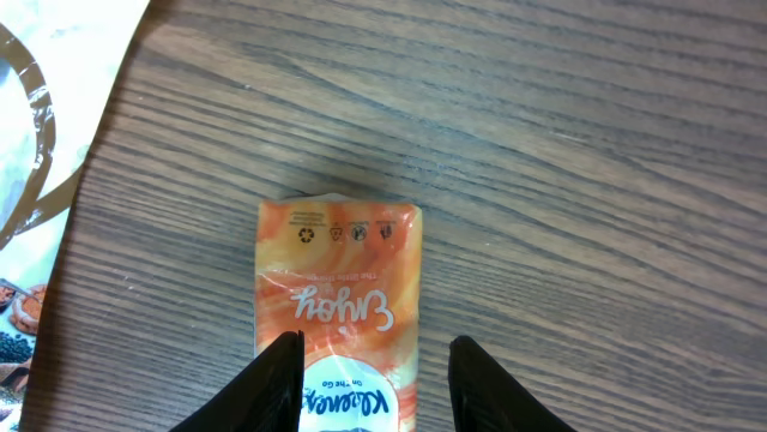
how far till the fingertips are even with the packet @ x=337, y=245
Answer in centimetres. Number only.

2.9

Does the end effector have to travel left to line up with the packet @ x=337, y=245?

yes

